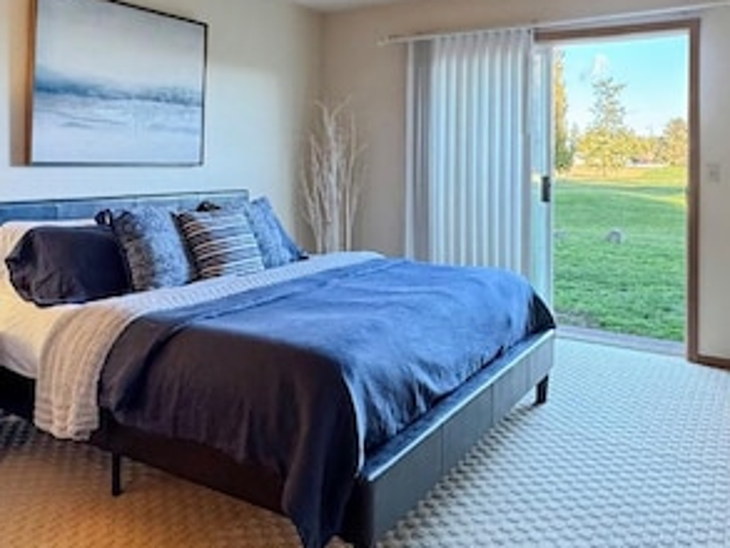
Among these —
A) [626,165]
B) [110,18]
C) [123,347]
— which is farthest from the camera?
[626,165]

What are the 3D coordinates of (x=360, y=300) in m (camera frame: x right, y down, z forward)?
(-0.03, 0.08, 2.83)

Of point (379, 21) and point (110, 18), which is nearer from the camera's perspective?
point (110, 18)

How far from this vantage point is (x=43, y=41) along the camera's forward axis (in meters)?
3.19

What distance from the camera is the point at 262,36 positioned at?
4.73 m

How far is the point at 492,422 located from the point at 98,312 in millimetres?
1612

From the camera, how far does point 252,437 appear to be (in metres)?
2.14

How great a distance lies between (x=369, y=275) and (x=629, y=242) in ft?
9.72

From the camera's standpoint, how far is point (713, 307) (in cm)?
437

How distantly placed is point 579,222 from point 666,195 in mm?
703

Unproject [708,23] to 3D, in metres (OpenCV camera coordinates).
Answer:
(2.06, -1.54, 4.09)

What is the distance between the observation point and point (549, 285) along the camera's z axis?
16.1ft

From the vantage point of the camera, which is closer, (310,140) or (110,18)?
(110,18)

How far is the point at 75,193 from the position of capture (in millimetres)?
3587

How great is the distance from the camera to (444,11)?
4844 mm

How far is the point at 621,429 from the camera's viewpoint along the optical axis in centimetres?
335

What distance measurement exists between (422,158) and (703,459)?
2717mm

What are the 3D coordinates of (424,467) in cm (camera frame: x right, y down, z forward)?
(18, 60, 235)

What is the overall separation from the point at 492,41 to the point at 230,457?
11.6 ft

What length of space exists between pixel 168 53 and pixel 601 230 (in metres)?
3.61

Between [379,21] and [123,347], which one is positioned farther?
[379,21]

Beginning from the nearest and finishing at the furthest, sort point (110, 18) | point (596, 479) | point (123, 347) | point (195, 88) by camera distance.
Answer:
point (123, 347), point (596, 479), point (110, 18), point (195, 88)

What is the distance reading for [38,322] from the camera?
2.66 m
